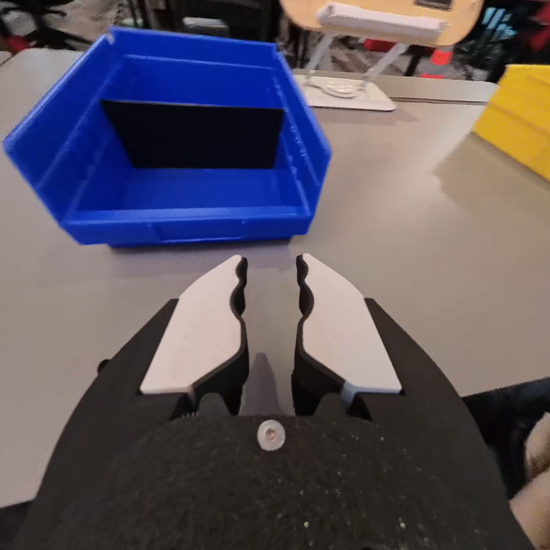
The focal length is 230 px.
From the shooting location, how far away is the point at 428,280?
247 mm

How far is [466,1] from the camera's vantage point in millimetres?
379

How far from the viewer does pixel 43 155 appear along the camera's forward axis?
0.167 metres

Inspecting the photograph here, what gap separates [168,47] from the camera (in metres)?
0.313

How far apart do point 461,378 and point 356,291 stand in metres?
0.172

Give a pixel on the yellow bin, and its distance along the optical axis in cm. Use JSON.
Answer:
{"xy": [518, 119], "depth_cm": 40.4}

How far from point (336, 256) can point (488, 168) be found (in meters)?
0.373

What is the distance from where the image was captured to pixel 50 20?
2.152m

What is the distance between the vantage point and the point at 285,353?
0.189m

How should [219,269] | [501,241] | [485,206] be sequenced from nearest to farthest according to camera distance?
1. [219,269]
2. [501,241]
3. [485,206]

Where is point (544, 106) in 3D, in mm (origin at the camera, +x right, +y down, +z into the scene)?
(432, -270, 369)

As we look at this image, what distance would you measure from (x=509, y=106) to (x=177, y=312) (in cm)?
64.2

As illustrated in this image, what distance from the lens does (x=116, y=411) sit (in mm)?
57

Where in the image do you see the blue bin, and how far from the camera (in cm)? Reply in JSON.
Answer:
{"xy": [74, 143], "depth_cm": 19.7}

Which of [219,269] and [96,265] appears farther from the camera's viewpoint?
[96,265]

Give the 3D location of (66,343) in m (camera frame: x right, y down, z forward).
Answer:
(-0.160, 0.052, 0.178)

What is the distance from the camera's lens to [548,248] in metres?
0.296

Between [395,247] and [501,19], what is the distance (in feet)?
17.329

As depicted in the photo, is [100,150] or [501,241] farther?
[501,241]
